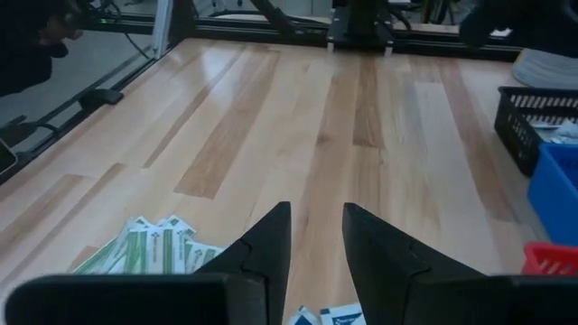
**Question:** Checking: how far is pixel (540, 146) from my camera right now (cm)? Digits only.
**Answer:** 26.1

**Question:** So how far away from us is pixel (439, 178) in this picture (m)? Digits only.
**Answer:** 0.311

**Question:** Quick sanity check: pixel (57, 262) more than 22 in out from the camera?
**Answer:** No

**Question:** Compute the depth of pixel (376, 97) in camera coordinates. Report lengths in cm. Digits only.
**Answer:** 43.3

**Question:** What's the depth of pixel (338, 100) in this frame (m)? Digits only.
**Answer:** 0.429

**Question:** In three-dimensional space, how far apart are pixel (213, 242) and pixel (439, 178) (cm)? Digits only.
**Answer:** 23.9

